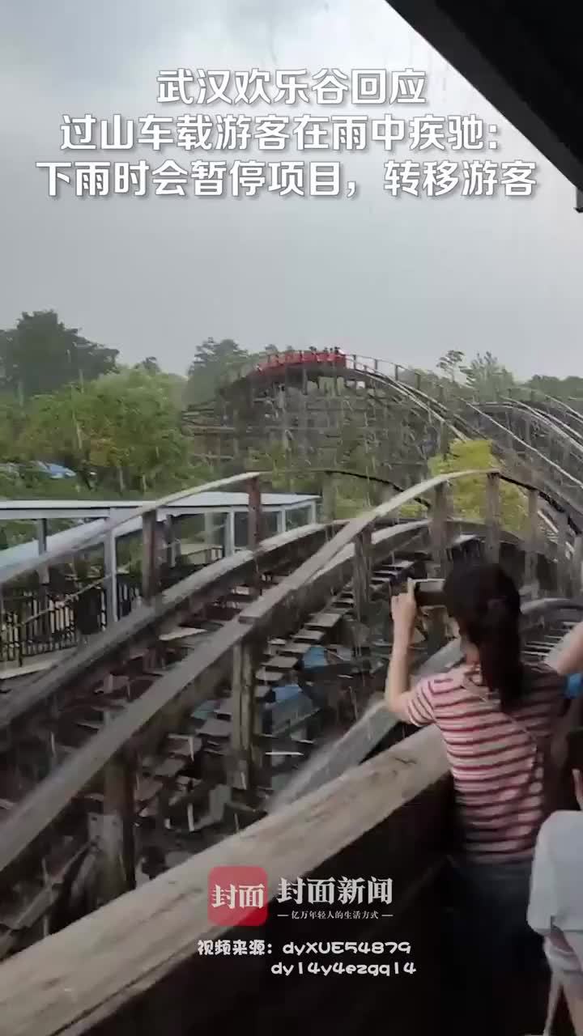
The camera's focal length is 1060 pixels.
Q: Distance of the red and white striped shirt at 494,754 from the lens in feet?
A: About 9.0 ft
